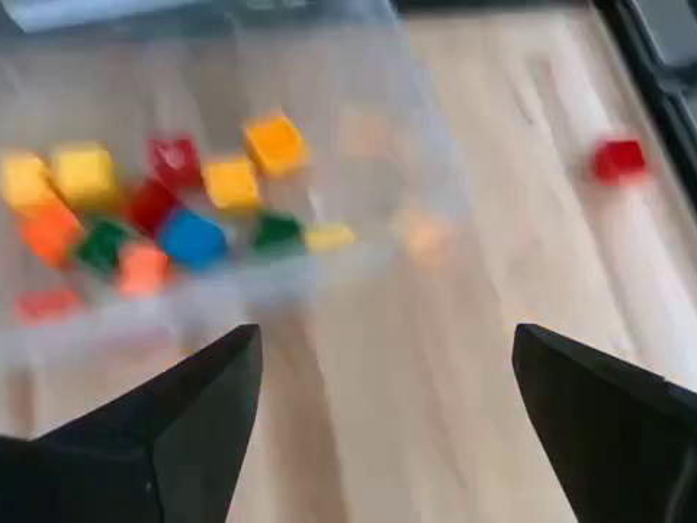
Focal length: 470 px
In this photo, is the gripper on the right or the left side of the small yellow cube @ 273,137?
Right.
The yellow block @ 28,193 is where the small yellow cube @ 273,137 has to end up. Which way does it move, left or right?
Left.
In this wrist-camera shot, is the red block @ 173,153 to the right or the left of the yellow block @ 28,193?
Right.
